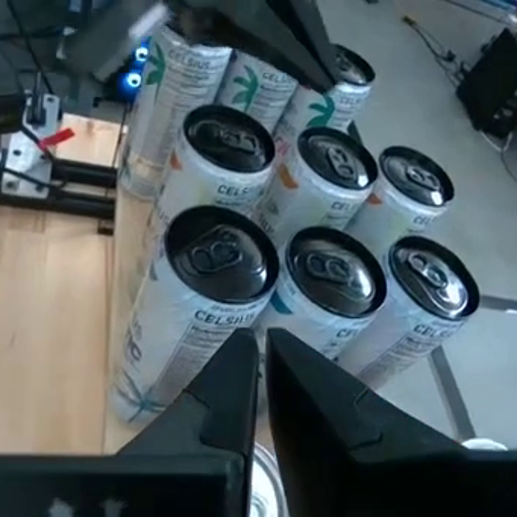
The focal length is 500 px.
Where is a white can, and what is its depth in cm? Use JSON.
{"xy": [413, 194], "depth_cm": 30.3}
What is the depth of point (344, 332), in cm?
22.8
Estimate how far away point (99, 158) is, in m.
0.660
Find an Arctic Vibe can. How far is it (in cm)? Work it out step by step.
Pixel: (258, 90)
Endpoints: (227, 74), (285, 106)
Span in pixels = sqrt((285 - 227)^2 + (106 - 74)^2) = 66 px
Physical span ≈ 5.1 cm
Depth = focal length * physical span / span in pixels = 500 * 5.1 / 66 = 38.6 cm
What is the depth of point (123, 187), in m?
0.434
